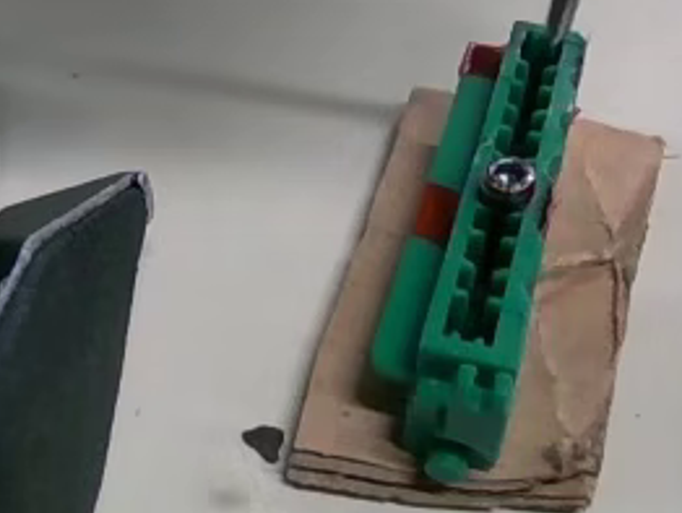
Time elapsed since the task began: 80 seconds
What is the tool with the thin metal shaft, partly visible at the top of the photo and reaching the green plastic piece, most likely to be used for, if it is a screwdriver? Turning screws
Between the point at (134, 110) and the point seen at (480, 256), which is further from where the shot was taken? The point at (134, 110).
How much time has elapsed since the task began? A total of 80 seconds has elapsed since the task began.
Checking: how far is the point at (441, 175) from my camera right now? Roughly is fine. 4 in.
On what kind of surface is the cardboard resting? The cardboard is resting on a plain, light-coloured surface.
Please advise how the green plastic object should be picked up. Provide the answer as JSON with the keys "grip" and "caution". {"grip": "Grasp it gently across its long sides", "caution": "Avoid striking the metal shaft at its upper end"}
